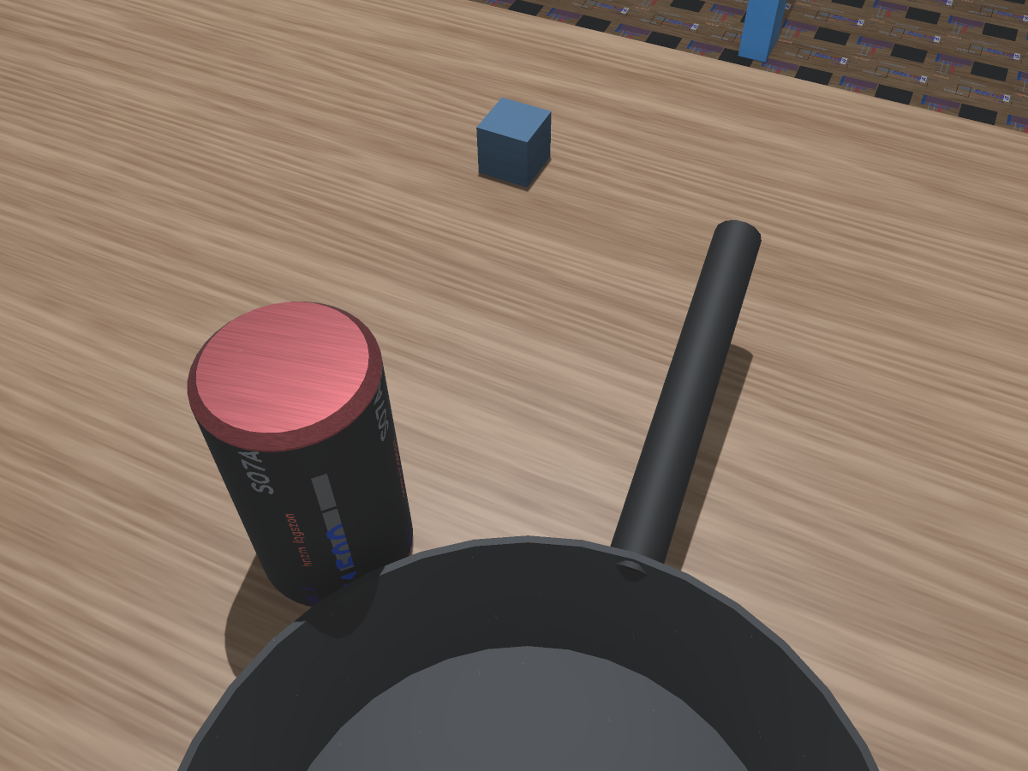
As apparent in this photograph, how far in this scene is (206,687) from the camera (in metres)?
0.378

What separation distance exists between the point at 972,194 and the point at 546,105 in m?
0.264

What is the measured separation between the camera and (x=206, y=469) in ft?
1.455

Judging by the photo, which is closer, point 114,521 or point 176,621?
point 176,621

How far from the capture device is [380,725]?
364 millimetres

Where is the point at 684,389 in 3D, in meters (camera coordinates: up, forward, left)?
(-0.002, 0.396, -0.070)

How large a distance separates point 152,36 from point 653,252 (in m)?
0.402

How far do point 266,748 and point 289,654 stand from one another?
0.033 meters

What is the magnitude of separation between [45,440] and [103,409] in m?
0.029

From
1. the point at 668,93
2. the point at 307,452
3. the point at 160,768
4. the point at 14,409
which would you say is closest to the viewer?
the point at 307,452

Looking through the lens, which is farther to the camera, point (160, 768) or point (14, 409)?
point (14, 409)

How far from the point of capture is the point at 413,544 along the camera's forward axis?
41.8 cm

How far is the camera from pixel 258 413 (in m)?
0.310

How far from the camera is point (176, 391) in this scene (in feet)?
1.553

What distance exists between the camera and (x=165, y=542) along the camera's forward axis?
42.0 centimetres

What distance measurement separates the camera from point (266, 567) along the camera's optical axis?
1.264 ft

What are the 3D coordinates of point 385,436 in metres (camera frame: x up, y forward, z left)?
(-0.018, 0.341, 0.046)

